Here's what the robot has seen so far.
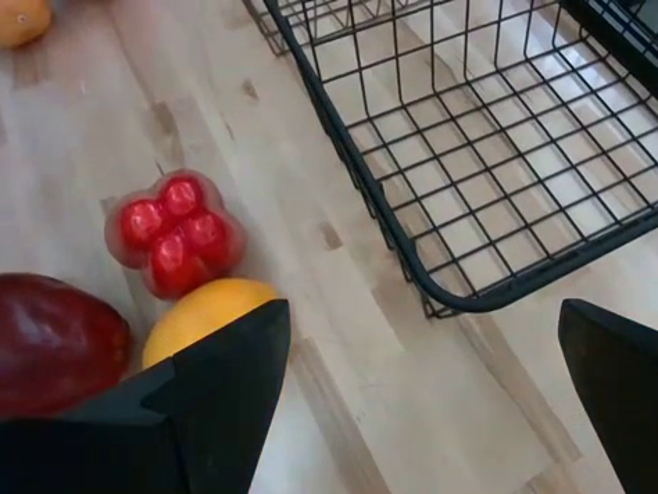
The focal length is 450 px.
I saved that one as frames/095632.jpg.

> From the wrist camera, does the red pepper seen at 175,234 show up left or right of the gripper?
Should be left.
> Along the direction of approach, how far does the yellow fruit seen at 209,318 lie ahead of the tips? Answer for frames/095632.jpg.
Estimated 9.9 cm.
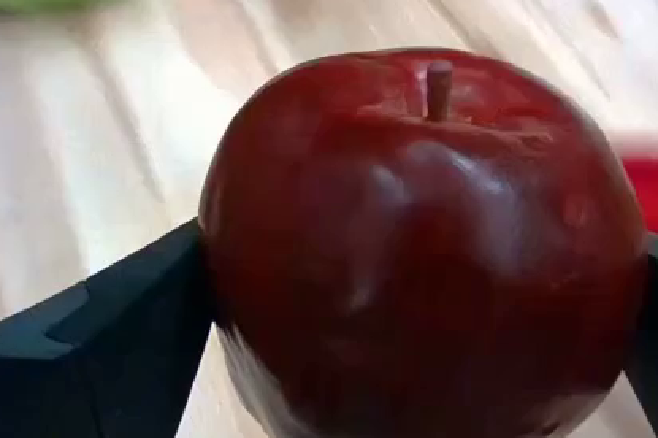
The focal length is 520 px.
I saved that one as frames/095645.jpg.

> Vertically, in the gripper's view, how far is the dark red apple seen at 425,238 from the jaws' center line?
2.3 cm up in the tool frame.
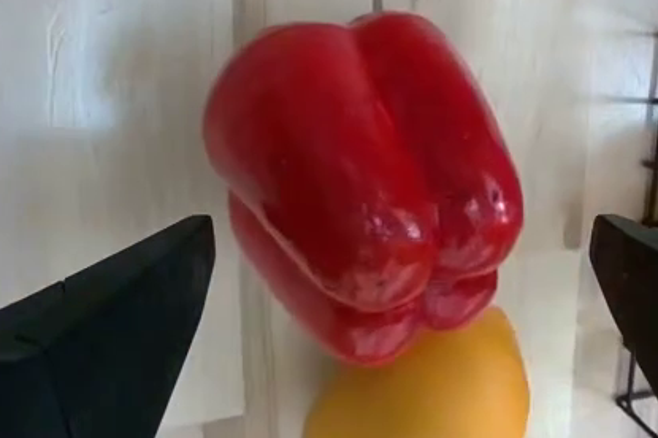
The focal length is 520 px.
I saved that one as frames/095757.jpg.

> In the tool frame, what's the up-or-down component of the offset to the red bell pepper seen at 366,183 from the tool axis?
Go 1.8 cm up.
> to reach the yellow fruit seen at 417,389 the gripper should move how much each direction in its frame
Should be 0.2 cm right, 4.7 cm down and 0.7 cm forward.
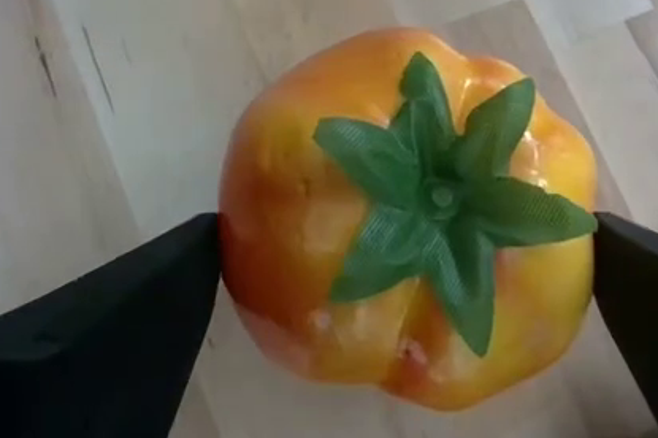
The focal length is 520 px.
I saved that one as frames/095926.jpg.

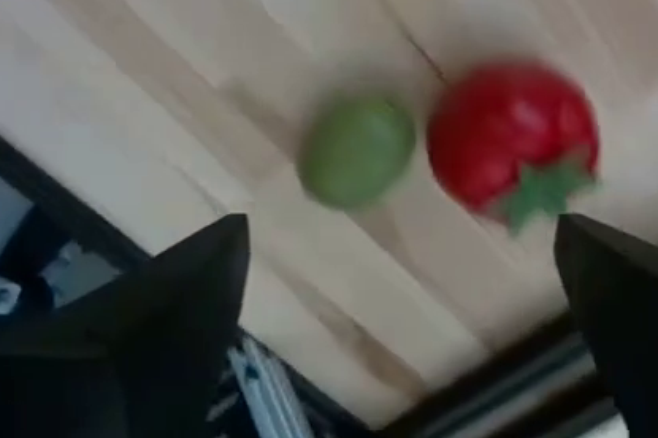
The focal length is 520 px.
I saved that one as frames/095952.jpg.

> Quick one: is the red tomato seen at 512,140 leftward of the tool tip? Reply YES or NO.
NO
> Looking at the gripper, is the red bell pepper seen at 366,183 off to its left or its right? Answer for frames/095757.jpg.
Easy: left.
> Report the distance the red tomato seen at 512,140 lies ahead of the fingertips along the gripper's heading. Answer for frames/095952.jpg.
That'd be 9.1 cm.
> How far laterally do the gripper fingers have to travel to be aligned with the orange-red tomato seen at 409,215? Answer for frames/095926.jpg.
Should be 0.4 cm left.
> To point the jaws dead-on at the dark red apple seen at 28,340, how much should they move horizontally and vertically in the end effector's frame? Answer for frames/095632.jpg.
Needs 18.1 cm left and 5.9 cm down to point at the dark red apple seen at 28,340.
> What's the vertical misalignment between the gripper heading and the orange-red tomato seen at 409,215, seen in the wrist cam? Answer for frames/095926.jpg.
1.6 cm up in the tool frame.
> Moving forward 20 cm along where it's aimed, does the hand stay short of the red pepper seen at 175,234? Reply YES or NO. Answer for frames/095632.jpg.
NO
